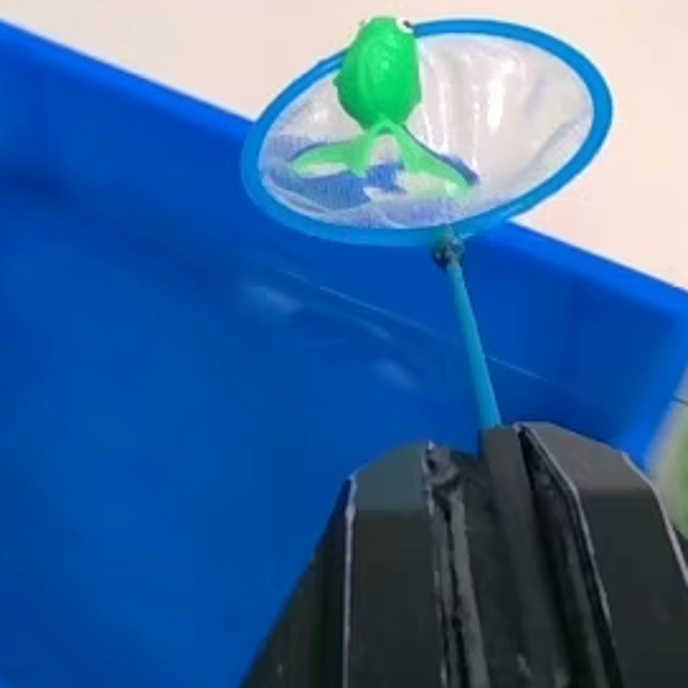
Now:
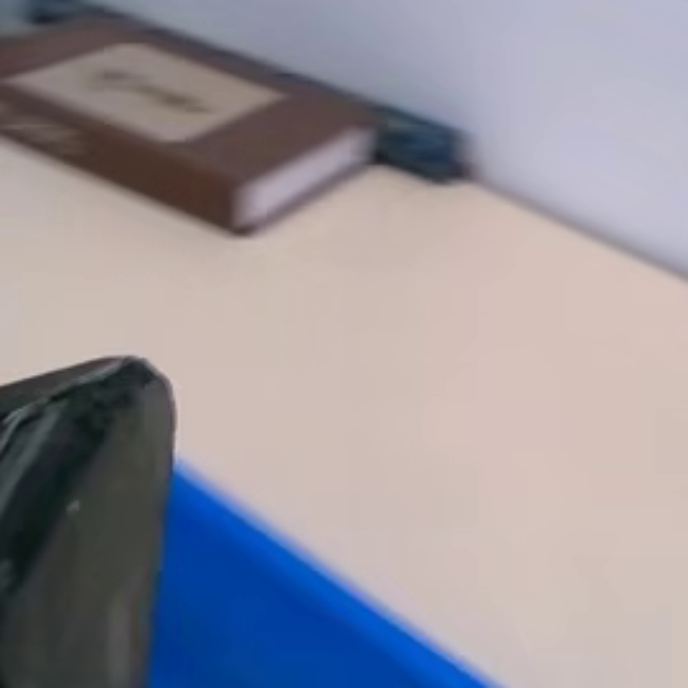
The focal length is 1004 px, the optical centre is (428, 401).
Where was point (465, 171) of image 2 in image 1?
out of view
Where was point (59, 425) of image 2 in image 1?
on the gripper
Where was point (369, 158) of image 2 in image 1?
out of view
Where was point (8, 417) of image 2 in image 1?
on the gripper
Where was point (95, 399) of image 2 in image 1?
on the gripper
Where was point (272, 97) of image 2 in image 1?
out of view
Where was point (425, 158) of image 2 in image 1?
out of view
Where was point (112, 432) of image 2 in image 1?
on the gripper
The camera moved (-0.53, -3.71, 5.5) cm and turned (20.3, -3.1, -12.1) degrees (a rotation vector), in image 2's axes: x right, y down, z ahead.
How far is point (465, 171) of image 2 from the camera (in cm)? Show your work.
In image 1: out of view, so can't triangulate
Estimated depth ≈ 72.6 cm
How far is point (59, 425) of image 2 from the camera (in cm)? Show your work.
In image 1: it moves with the camera, so can't triangulate
Estimated depth ≈ 7.4 cm
